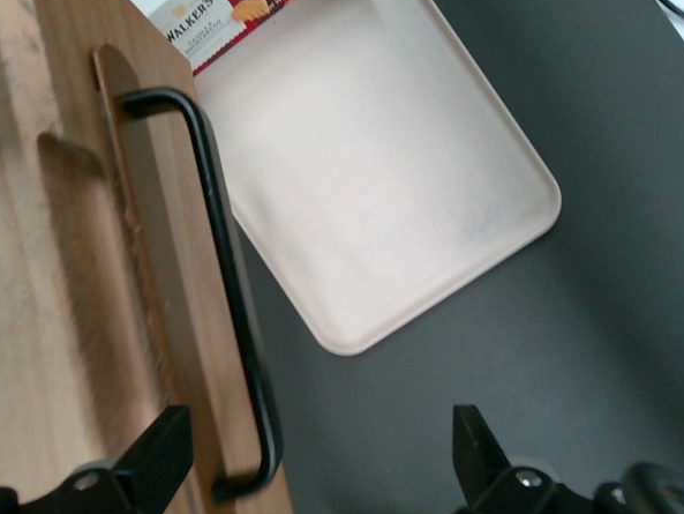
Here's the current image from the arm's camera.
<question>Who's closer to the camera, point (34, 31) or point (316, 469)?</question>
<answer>point (34, 31)</answer>
